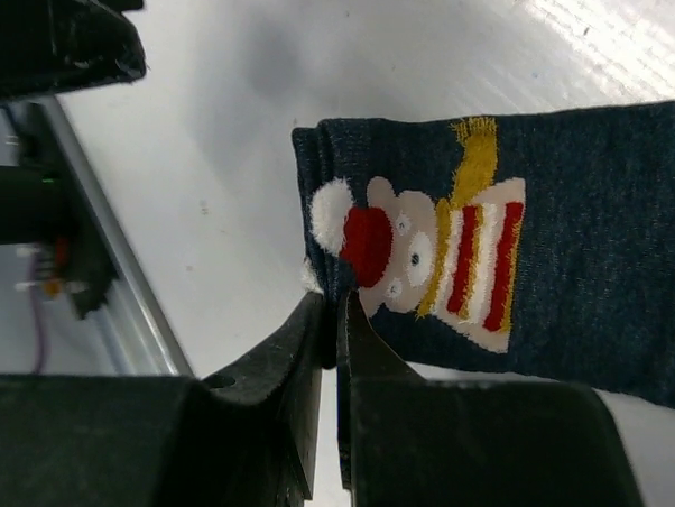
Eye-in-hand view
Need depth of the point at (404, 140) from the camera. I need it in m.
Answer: Roughly 0.147 m.
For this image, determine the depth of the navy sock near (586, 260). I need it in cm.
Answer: Looks like 12.1 cm.
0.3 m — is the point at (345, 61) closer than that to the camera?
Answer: Yep.
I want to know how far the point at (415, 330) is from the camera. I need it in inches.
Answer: Depth: 5.9 in.
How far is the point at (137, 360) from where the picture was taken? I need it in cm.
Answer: It's roughly 32.3 cm from the lens.
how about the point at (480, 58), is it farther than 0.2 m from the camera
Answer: Nope.
